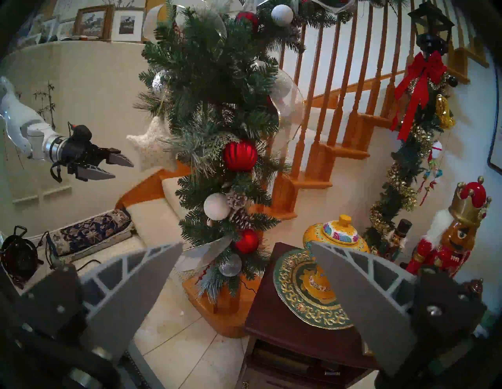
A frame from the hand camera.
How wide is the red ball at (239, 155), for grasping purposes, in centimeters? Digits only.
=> 7.3
